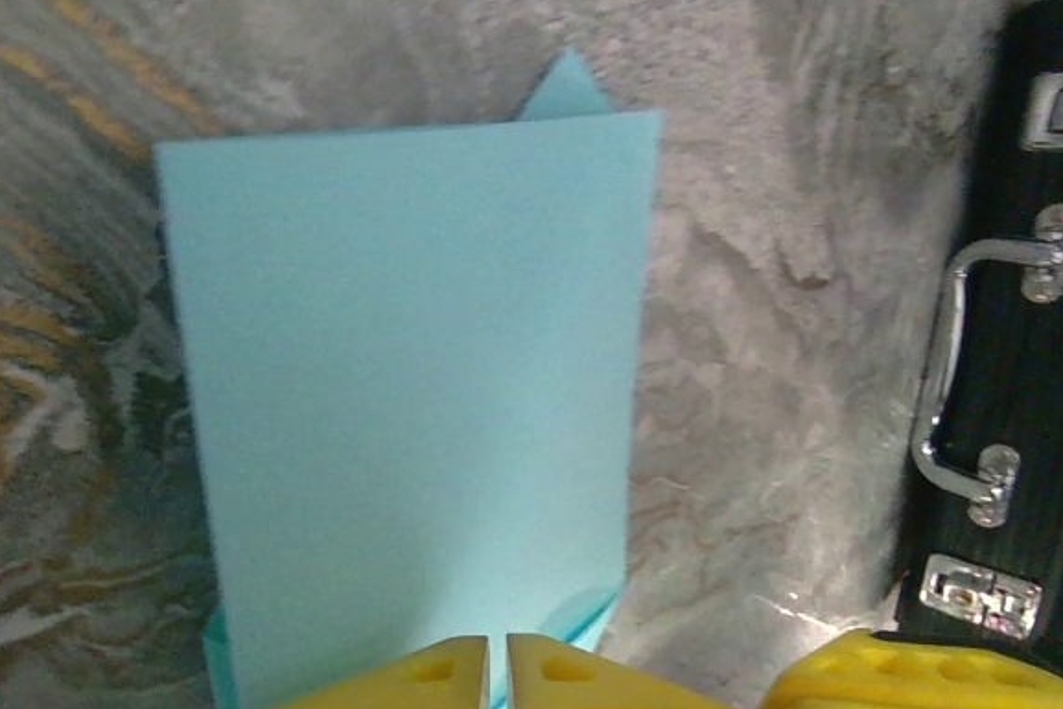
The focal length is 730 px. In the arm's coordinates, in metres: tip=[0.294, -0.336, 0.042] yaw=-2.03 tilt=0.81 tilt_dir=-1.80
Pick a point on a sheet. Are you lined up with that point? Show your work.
Sheet: pixel (420, 383)
Spot straight below the gripper: (386, 607)
Error right in the picture ≈ 0.006 m
Error up in the picture ≈ 0.034 m
Picture right, in the arm's axes = (cos(yaw), sin(yaw)) = (cos(-2.03), sin(-2.03)) = (-0.443, -0.896)
Picture up, in the arm's axes = (-sin(yaw), cos(yaw)) = (0.896, -0.443)
Move = error right × picture right + error up × picture up = 0.006 × (-0.443, -0.896) + 0.034 × (0.896, -0.443) = (0.028, -0.020) m
Target = tip + move = (0.294, -0.336) + (0.028, -0.020) = (0.322, -0.356) m
Length of the move = √(0.028² + (-0.020)²) = 0.034 m
Lined up (within 0.02 m)? 0.034 ≥ 0.02, so no
